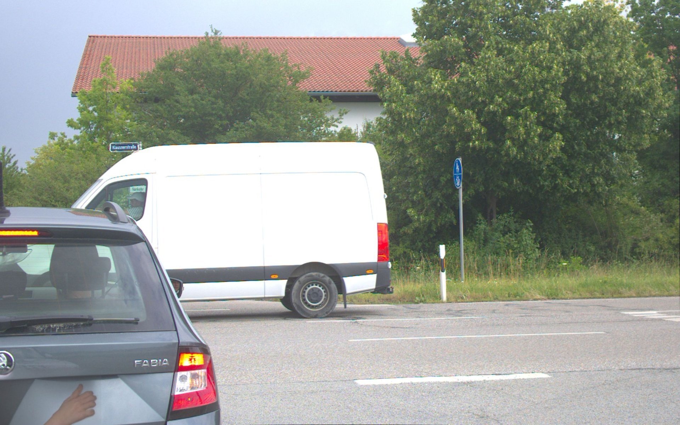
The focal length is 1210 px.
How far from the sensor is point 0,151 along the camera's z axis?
75683 millimetres

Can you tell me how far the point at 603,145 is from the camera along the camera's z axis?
30.5 meters

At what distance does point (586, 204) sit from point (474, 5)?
19.0ft

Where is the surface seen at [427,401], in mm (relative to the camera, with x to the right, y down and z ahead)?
(680, 1461, 9215)

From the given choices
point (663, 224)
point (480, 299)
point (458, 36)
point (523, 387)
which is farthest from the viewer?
point (663, 224)

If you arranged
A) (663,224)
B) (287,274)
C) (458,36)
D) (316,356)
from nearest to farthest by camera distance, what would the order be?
(316,356), (287,274), (458,36), (663,224)

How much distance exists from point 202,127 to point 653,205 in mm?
14155

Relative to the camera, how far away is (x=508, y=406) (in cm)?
894

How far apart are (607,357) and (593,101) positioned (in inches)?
727

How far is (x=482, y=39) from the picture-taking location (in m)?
30.7

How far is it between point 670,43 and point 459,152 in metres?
12.0

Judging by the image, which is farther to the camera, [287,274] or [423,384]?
[287,274]

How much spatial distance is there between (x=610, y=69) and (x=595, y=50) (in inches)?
23.9

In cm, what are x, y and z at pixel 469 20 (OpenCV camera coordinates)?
(328, -465, 3032)

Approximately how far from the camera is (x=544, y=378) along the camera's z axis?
1030 centimetres

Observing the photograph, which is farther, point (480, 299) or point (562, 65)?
point (562, 65)

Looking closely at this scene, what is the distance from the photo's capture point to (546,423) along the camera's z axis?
27.1ft

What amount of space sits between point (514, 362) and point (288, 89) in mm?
24959

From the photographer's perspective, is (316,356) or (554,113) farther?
(554,113)

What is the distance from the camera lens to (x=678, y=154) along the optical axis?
3832cm

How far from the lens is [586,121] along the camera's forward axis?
97.4 ft

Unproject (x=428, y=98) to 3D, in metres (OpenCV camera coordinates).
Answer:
(2.28, -2.74, 30.64)

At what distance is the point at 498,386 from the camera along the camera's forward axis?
9.87 metres
